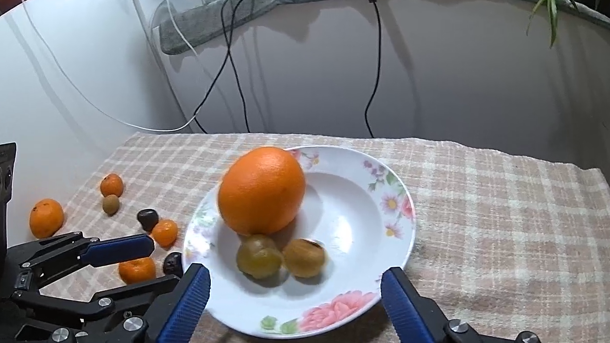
If someone wrote a plus sign in front of their answer for the length of the smaller tan round fruit at (304,257) minus the length of the large orange at (262,188), did they err? Yes.
Would the large orange at (262,188) slide through a gap that the smaller tan round fruit at (304,257) only barely fits through? No.
If you slide a card upward over the picture from the bottom, which of the smaller tan round fruit at (304,257) or the large orange at (262,188) disappears sooner? The smaller tan round fruit.
